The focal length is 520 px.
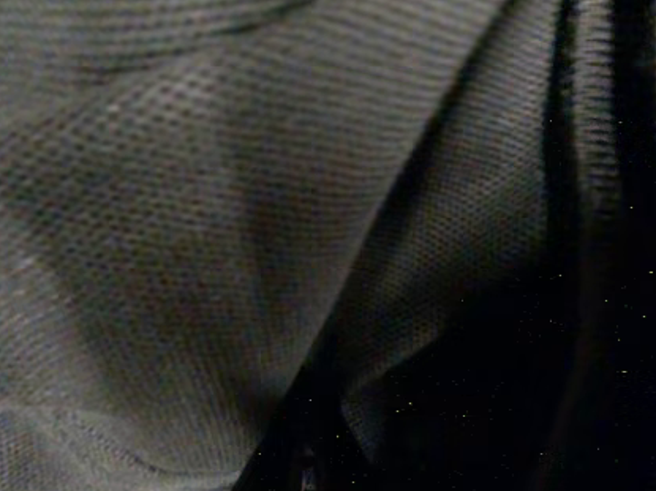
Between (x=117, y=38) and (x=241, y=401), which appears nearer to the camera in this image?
(x=117, y=38)

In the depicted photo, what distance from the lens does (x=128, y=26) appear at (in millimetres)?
67

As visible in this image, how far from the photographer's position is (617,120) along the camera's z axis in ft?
0.258

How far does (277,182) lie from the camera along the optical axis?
0.077 m

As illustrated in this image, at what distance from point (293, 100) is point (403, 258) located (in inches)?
1.37

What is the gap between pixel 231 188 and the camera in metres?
0.075

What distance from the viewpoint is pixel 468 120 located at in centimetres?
8.4

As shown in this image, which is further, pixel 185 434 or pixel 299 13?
pixel 185 434

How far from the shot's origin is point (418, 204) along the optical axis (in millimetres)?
89

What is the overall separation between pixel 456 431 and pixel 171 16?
87 millimetres

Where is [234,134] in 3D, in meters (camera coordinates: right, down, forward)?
(-0.013, -0.016, 0.073)

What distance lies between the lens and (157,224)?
74mm

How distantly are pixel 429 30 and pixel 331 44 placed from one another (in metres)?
0.014

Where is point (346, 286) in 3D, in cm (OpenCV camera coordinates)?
(0.3, 0.7, 9.1)

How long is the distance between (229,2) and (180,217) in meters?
0.030

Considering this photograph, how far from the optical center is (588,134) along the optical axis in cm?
8.1

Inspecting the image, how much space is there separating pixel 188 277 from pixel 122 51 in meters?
0.033

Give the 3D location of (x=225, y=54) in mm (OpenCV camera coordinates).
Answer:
(-14, -26, 69)

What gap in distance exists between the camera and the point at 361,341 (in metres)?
0.095

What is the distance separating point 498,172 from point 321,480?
57 millimetres
